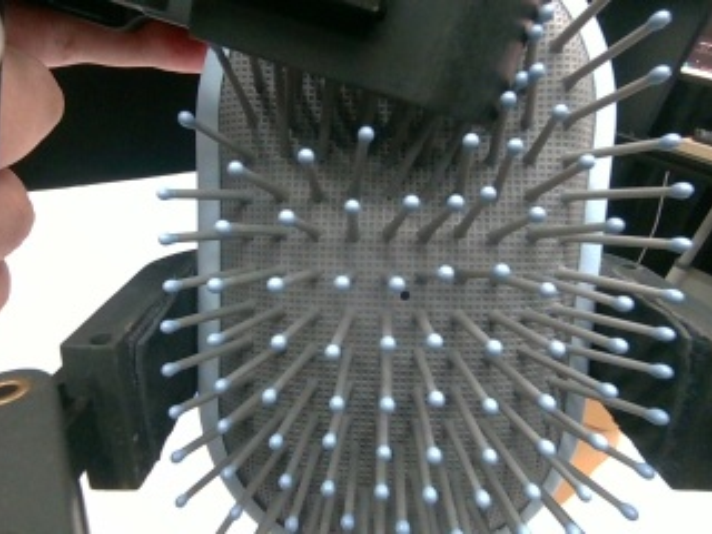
**Question:** is the point at (666, 112) nearer to camera compared to the point at (328, 270)
1) Yes
2) No
**Answer:** 2

**Question:** is the point at (99, 201) nearer to camera compared to the point at (332, 181)
1) Yes
2) No
**Answer:** 2

**Question:** is the point at (408, 85) nearer to camera compared to the point at (121, 274)
1) Yes
2) No
**Answer:** 1

**Question:** In three-dimensional space, how far apart are the point at (99, 201) and the point at (408, 85)?
1) 911 mm
2) 438 mm
**Answer:** 2

